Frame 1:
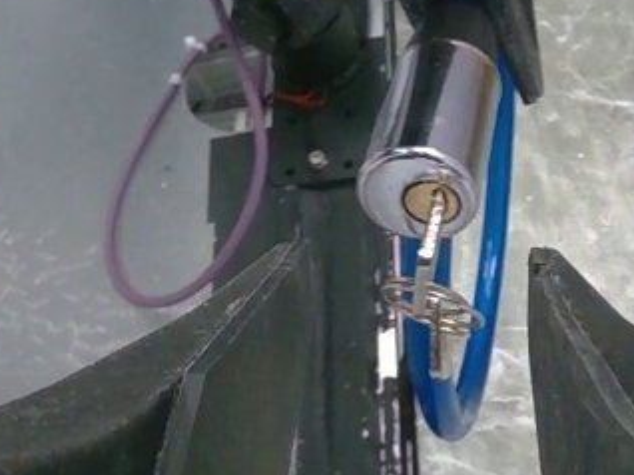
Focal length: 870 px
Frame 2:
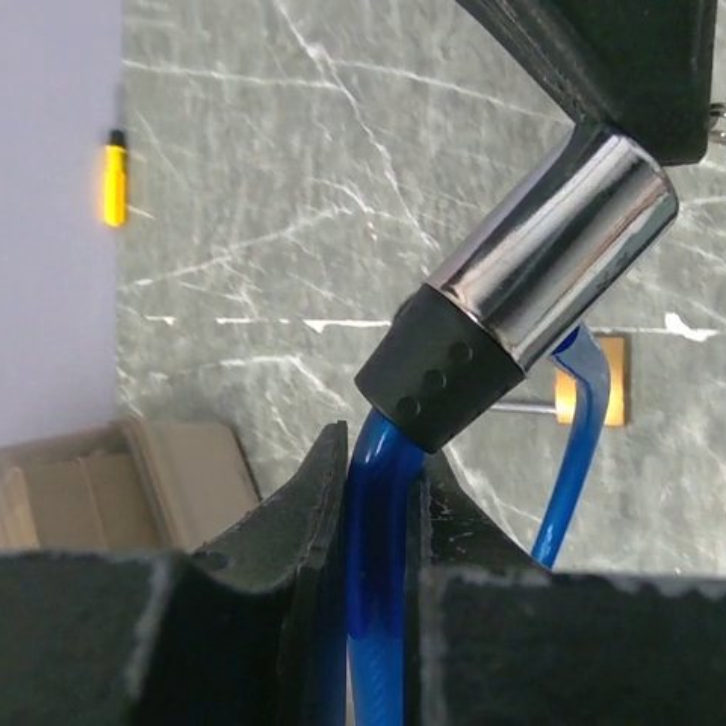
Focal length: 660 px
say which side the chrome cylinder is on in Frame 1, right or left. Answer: Right.
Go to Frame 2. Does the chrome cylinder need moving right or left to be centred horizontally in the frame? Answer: Left.
